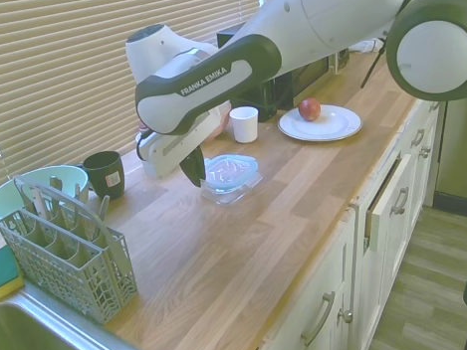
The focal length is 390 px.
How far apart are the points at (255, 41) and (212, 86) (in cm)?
8.8
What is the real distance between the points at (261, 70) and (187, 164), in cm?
37.7
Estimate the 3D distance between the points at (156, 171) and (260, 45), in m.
0.363
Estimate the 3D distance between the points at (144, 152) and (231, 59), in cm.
30.6
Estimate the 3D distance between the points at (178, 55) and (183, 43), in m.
0.021
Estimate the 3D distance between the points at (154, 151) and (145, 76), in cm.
13.8
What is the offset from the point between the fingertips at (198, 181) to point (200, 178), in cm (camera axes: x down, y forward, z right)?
-0.8, -0.9, 0.6
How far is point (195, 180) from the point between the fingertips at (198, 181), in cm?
1.9
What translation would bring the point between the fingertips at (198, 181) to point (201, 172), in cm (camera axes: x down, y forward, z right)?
-2.1, -1.6, 0.9
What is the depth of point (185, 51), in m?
0.628
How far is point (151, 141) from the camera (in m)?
0.703
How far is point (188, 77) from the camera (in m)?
0.524
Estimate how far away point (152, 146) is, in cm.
70.1
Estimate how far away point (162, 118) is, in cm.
56.7
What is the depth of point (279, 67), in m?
0.491
